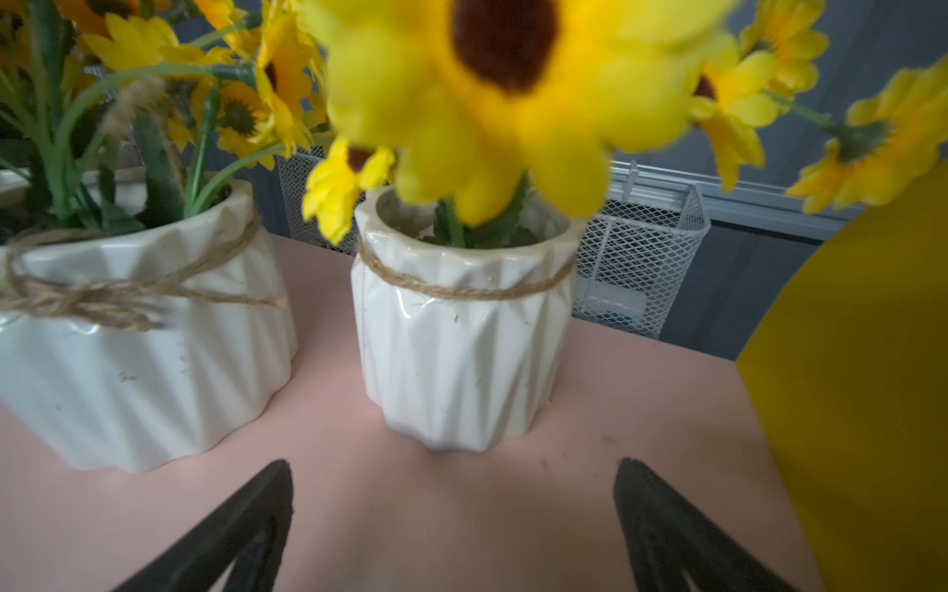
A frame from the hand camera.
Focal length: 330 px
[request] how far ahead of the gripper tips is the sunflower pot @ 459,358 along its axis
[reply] 26 millimeters
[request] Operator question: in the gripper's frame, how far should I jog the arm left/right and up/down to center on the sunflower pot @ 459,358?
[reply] left: 1 millimeter, up: 20 millimeters
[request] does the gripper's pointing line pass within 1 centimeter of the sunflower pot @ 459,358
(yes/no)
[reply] no
